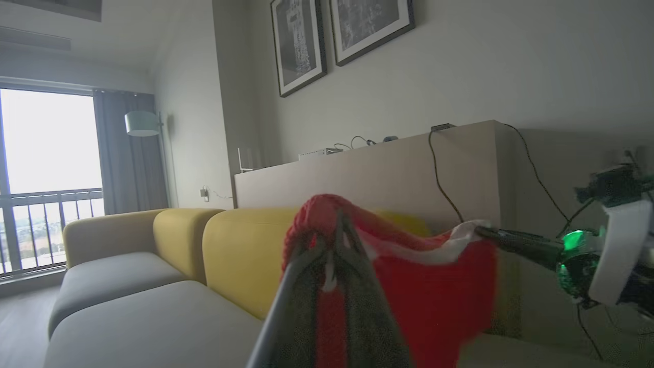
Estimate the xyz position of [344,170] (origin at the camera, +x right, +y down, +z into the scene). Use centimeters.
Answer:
(6.9, -9.8, 100.7)

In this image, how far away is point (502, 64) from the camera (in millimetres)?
842

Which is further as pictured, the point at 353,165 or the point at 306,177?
the point at 306,177

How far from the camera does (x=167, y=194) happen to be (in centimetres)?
320.2

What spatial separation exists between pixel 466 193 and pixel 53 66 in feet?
13.530

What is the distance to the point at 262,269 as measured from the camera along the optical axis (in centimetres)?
87.4

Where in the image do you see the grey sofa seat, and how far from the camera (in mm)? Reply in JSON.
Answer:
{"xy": [153, 317], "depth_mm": 855}

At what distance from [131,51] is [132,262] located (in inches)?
100.40

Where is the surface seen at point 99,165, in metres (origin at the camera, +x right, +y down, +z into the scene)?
(-2.718, -0.351, 2.884)

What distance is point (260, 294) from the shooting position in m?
0.891

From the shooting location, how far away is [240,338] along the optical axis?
69.7cm

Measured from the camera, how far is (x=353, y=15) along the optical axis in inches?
49.66

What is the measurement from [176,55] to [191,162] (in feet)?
3.527

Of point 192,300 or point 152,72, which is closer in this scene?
point 192,300

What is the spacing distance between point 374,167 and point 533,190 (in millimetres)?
514

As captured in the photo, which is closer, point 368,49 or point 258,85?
point 368,49

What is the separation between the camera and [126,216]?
2.179 metres

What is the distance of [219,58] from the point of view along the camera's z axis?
170.5 centimetres
